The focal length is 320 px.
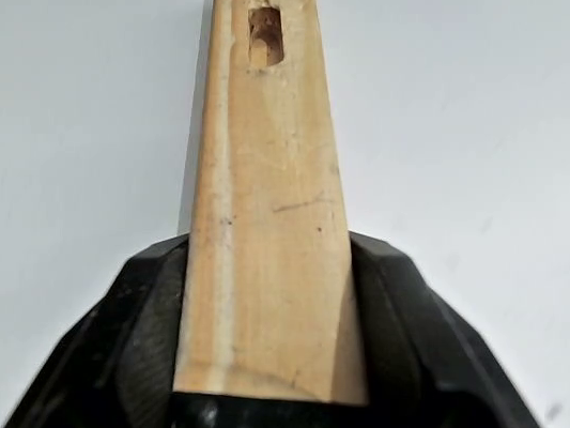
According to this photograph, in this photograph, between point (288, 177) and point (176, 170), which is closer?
point (288, 177)

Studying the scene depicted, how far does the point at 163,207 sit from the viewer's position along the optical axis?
0.12m

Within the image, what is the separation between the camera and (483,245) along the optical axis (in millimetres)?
106

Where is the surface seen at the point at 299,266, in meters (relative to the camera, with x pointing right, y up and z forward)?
(0.004, -0.013, 0.078)

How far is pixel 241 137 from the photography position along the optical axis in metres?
0.09

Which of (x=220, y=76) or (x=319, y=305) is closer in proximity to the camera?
(x=319, y=305)

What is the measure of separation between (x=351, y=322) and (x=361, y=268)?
0.50 inches

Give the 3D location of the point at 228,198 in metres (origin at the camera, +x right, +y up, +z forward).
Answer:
(-0.015, 0.004, 0.085)

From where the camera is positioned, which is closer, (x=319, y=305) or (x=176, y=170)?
(x=319, y=305)

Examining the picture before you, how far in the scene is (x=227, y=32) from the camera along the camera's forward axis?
4.36 inches

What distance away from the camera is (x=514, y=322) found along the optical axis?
94 mm

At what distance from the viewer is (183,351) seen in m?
0.07

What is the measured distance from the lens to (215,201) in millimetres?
84

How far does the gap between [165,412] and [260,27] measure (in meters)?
0.12

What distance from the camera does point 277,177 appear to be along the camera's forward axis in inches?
3.47

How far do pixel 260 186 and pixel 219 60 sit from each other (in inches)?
1.93

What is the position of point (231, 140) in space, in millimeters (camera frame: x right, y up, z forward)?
(-15, 21, 93)

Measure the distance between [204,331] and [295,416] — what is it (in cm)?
2.6

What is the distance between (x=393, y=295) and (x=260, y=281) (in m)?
0.03

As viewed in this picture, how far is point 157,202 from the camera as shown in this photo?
0.380 ft

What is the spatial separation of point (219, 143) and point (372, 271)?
0.06 metres
